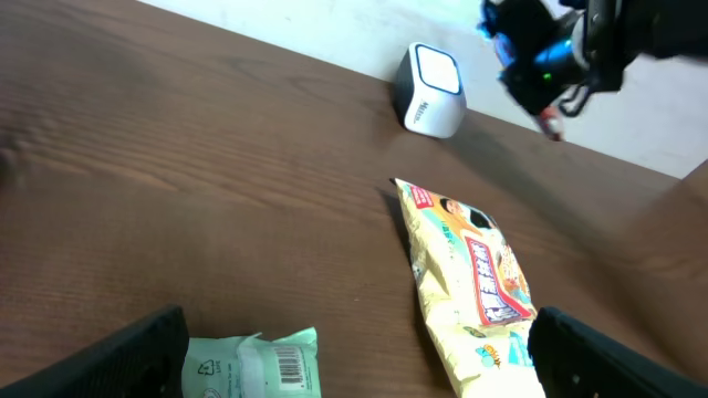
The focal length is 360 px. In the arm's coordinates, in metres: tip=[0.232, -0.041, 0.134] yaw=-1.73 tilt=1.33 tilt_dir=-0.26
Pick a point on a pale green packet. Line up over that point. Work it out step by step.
Pale green packet: pixel (247, 366)
Spot straight below the gripper: below the image
Error right in the image ≈ -0.014 m
Error up in the image ≈ 0.036 m
Image right, in the arm's axes = (cos(yaw), sin(yaw)) = (cos(-1.73), sin(-1.73)) = (-0.159, -0.987)
Image up, in the arm's axes = (-sin(yaw), cos(yaw)) = (0.987, -0.159)
Move = error right * image right + error up * image up = -0.014 * (-0.159, -0.987) + 0.036 * (0.987, -0.159) = (0.038, 0.008) m
Target = tip + move = (0.232, -0.041) + (0.038, 0.008) = (0.270, -0.033) m
Length of the move = sqrt(0.038^2 + 0.008^2) = 0.039 m
Lined up before the move (within 0.02 m)? 0.039 >= 0.02, so no
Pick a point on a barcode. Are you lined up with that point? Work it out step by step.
Barcode: pixel (289, 353)
Spot straight below the gripper: below the image
Error right in the image ≈ 0.008 m
Error up in the image ≈ 0.049 m
Image right, in the arm's axes = (cos(yaw), sin(yaw)) = (cos(-1.73), sin(-1.73)) = (-0.159, -0.987)
Image up, in the arm's axes = (-sin(yaw), cos(yaw)) = (0.987, -0.159)
Move = error right * image right + error up * image up = 0.008 * (-0.159, -0.987) + 0.049 * (0.987, -0.159) = (0.047, -0.016) m
Target = tip + move = (0.232, -0.041) + (0.047, -0.016) = (0.279, -0.057) m
Length of the move = sqrt(0.047^2 + (-0.016)^2) = 0.050 m
Lined up (within 0.02 m)? 0.050 >= 0.02, so no
